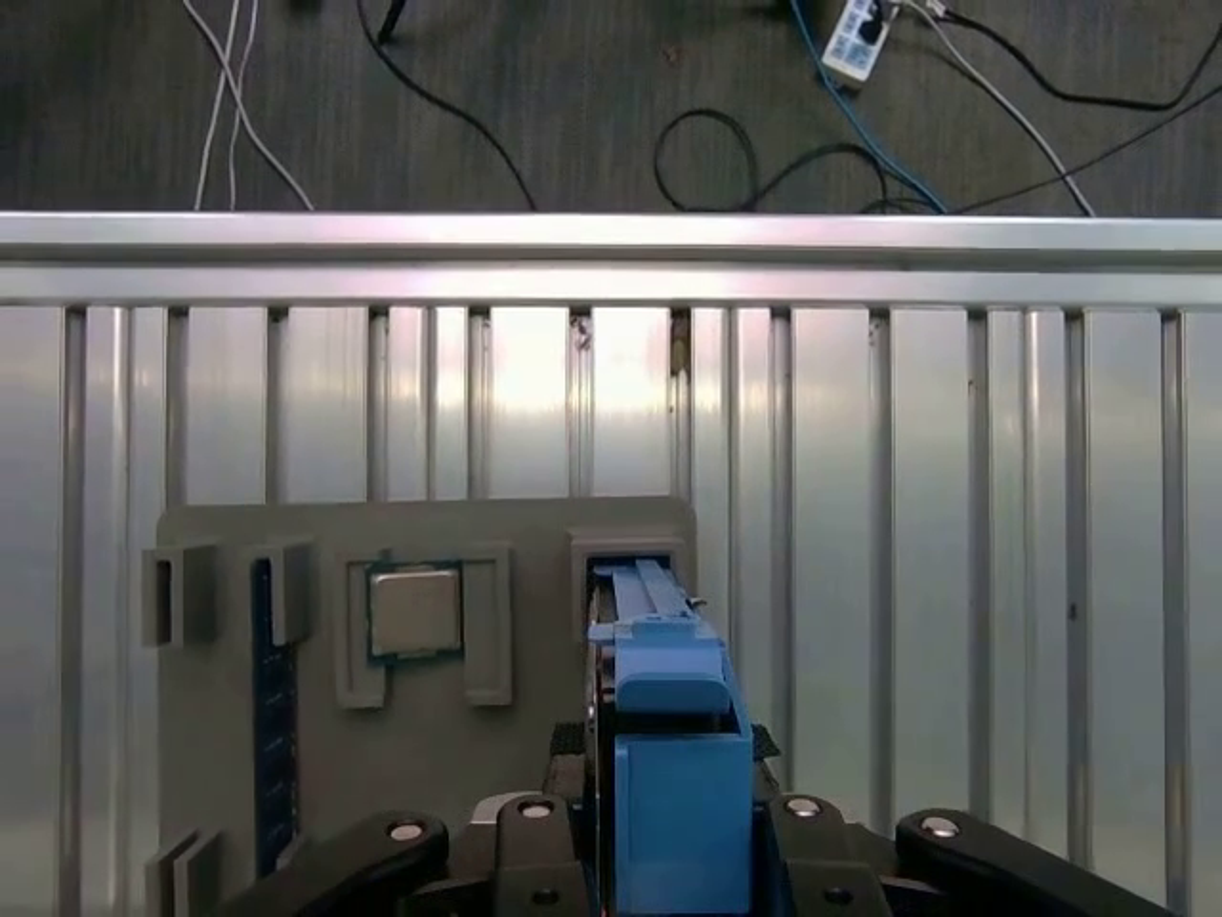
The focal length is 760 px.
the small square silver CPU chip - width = 3.3 cm
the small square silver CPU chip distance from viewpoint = 28.1 cm
